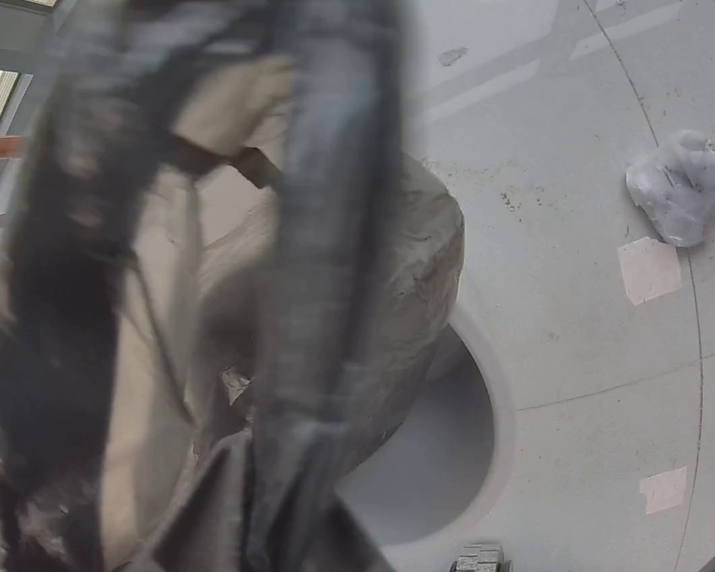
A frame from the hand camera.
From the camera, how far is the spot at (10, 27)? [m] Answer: 0.368 metres
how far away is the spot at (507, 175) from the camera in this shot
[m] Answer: 0.358 metres
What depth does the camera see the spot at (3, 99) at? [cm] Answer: 57.5 centimetres
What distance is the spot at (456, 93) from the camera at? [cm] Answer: 35.3 centimetres
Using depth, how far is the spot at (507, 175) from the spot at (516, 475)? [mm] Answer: 357 millimetres
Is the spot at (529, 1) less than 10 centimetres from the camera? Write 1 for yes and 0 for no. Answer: 0
